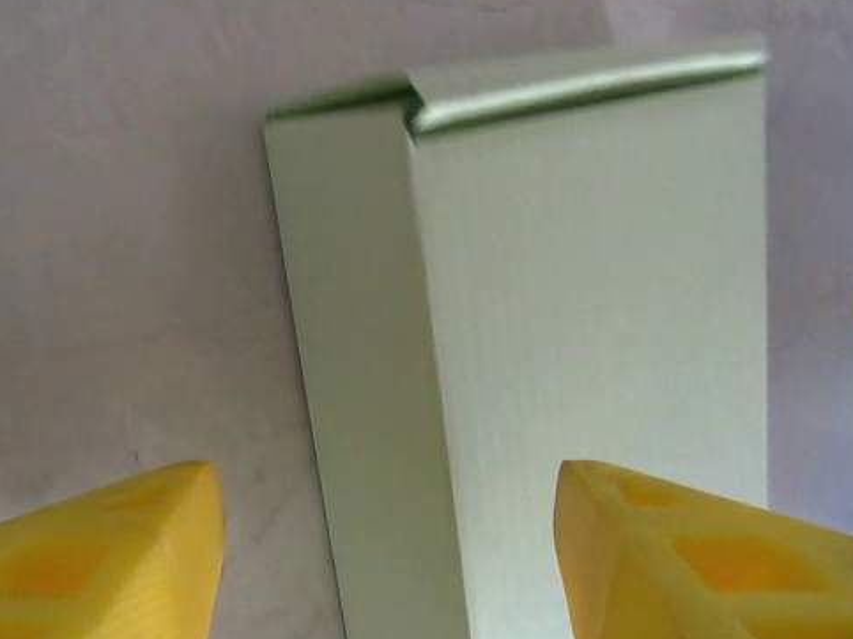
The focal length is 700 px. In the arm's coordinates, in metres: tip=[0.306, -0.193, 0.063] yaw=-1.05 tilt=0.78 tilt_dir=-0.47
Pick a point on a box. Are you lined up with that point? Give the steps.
Box: pixel (524, 241)
Going straight down, the gripper lands at: (236, 420)
Error right in the image ~ 0.027 m
Error up in the image ~ 0.033 m
Image right, in the arm's axes = (cos(yaw), sin(yaw)) = (cos(-1.05), sin(-1.05)) = (0.498, -0.867)
Image up, in the arm's axes = (-sin(yaw), cos(yaw)) = (0.867, 0.498)
Move = error right * image right + error up * image up = 0.027 * (0.498, -0.867) + 0.033 * (0.867, 0.498) = (0.042, -0.007) m
New position = tip + move = (0.306, -0.193) + (0.042, -0.007) = (0.348, -0.200) m
Distance to move = sqrt(0.042**2 + (-0.007)**2) = 0.043 m
Lined up (within 0.02 m)? 0.043 >= 0.02, so no
